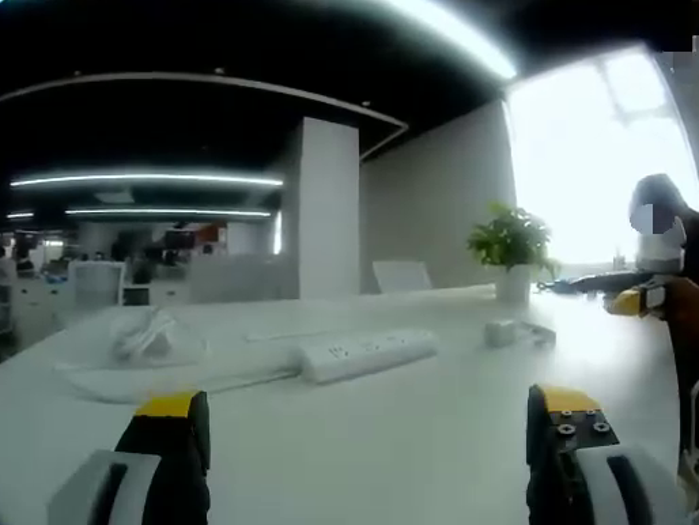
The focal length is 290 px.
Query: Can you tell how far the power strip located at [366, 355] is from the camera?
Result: 1.1 feet
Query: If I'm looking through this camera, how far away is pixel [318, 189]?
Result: 10.2 feet
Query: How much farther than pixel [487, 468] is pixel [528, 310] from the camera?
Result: 1.7 feet
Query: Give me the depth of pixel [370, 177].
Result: 12.4 feet
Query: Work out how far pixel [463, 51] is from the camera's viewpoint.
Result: 5.9 feet
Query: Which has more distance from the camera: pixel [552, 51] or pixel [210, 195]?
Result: pixel [210, 195]
